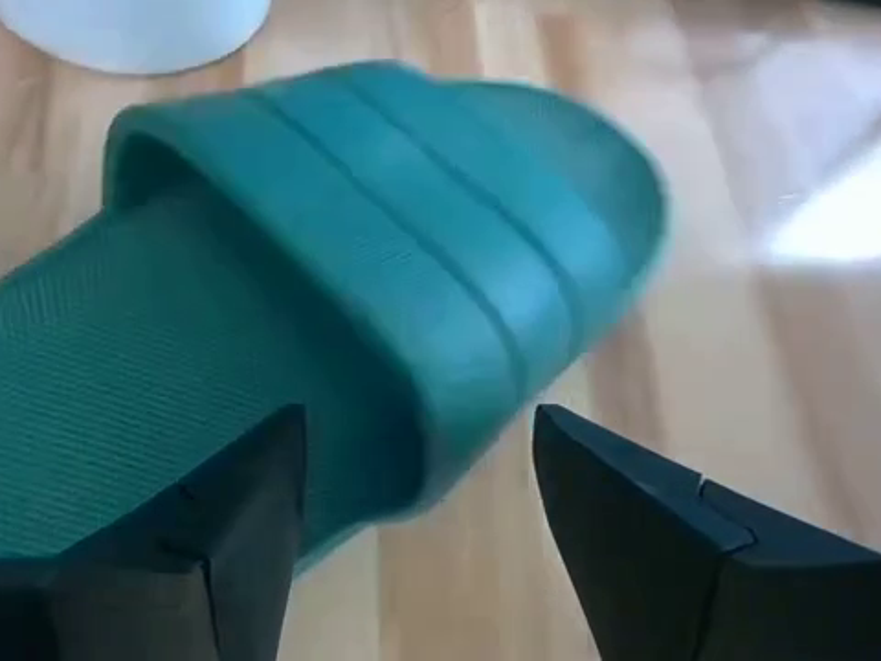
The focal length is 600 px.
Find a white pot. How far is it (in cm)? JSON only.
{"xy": [125, 28], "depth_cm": 19.0}
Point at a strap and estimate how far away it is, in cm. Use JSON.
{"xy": [435, 239], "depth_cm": 12.6}
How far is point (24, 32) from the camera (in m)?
0.199
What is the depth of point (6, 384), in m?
0.128
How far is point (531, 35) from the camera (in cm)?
24.7
